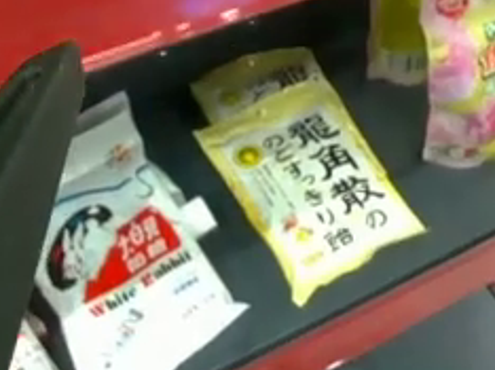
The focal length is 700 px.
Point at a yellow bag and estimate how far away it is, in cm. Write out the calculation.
Location: (288, 151)
Edges: (251, 217), (369, 146)
Apparent span = √((369 - 251)² + (217 - 146)²) = 138 px
Real span ≈ 13.1 cm
Distance from the camera = focal length · real span / apparent span = 700 · 13.1 / 138 = 66.4 cm
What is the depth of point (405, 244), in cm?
61.0
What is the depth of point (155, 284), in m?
0.548
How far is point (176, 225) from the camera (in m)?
0.578
